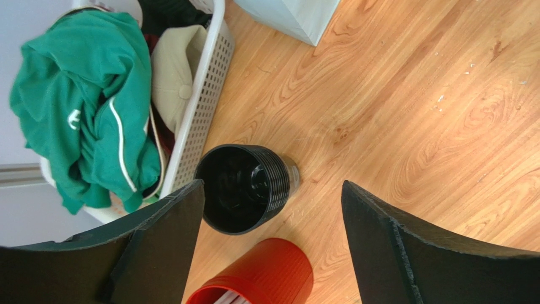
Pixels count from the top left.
Answer right or left: where is the green garment near column 83, row 101 relative to the red plastic cup near column 259, row 278 in the photo?
left
Is the small black ribbed paper cup near column 244, row 186 located left of the jaws in this frame? True or false?
true
Judging by the image, which way, down or up, should the red plastic cup near column 259, row 278 go to reach the small black ribbed paper cup near column 244, row 186?
up
